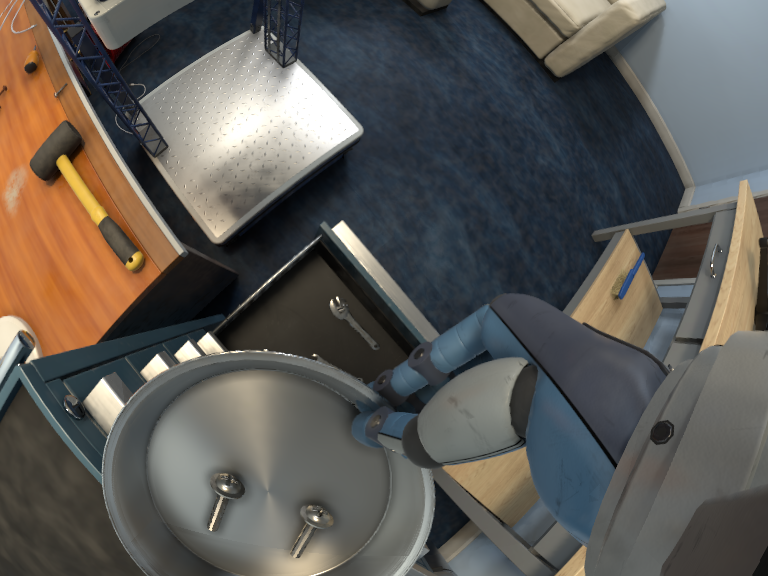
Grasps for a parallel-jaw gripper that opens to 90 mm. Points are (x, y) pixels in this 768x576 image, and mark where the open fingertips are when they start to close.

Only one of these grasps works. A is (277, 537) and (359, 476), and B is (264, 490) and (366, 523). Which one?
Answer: B

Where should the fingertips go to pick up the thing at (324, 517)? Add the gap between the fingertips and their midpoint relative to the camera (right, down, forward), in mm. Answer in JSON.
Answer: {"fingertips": [[276, 504], [355, 513]], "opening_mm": 40, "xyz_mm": [-33, 110, 142]}

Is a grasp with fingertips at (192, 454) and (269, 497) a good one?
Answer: Yes

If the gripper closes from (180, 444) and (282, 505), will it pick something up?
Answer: Yes

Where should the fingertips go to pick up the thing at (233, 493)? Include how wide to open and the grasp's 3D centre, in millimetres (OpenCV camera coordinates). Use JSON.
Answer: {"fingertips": [[177, 449], [281, 506]], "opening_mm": 57, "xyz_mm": [-73, 90, 132]}

